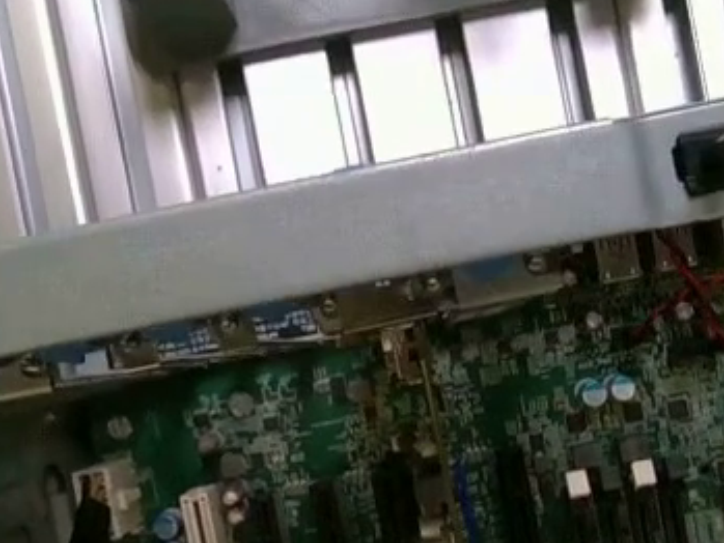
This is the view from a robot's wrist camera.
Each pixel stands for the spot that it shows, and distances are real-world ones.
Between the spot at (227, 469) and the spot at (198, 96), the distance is 13.2 cm.
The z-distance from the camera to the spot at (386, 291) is 15.9 cm.
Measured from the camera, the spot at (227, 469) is 26.8 cm away.
